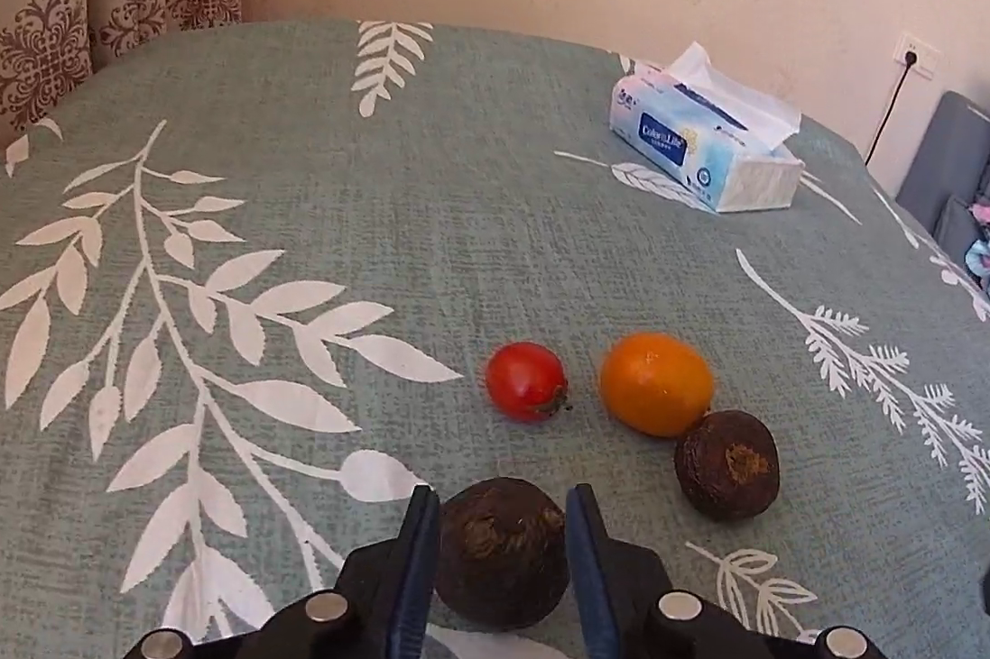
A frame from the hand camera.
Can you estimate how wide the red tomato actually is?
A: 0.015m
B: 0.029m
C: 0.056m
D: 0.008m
B

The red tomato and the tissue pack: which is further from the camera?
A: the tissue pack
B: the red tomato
A

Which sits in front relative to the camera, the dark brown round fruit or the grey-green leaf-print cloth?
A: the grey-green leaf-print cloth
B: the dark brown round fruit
B

